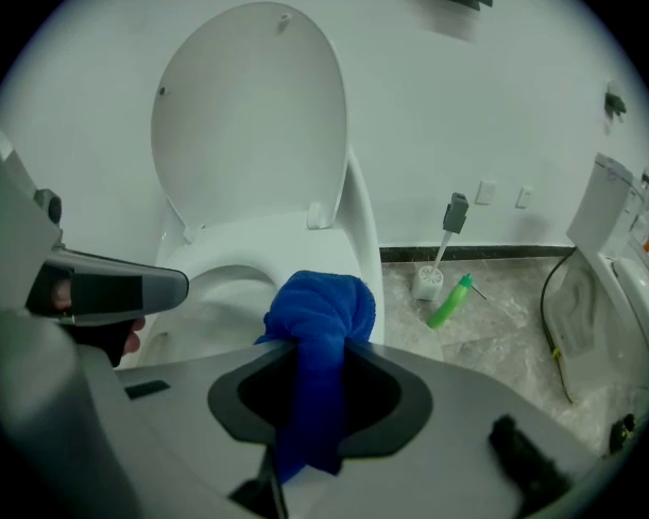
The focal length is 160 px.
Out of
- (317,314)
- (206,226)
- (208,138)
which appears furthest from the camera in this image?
(206,226)

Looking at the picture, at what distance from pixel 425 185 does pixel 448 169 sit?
9.9 centimetres

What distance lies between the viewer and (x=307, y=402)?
7.5cm

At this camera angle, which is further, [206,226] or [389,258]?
[389,258]

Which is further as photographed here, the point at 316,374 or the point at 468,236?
the point at 468,236

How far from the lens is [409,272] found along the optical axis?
0.656m

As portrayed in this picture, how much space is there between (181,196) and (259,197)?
0.185 m

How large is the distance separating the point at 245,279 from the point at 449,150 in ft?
2.235

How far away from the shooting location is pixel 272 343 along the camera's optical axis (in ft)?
0.289

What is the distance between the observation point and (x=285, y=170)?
0.208m

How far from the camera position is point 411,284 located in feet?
2.021

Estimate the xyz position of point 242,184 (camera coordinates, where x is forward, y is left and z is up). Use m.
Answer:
(0.226, 0.130, 0.121)

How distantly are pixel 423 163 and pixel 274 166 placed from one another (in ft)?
1.592

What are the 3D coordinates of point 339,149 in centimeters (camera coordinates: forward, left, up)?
(17.8, -1.9, 13.9)

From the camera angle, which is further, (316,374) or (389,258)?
(389,258)

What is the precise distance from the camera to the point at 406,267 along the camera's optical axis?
0.673 m

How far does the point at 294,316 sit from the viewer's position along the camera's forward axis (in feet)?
0.312

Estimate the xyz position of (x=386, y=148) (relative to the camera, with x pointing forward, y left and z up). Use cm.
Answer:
(42.0, -19.1, 34.3)

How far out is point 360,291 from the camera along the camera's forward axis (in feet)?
0.365

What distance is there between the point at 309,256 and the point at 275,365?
0.130 metres

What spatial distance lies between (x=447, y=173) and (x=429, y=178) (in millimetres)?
68

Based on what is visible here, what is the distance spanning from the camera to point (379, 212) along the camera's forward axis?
571 millimetres

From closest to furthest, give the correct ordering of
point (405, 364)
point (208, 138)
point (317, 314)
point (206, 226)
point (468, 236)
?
1. point (405, 364)
2. point (317, 314)
3. point (208, 138)
4. point (206, 226)
5. point (468, 236)
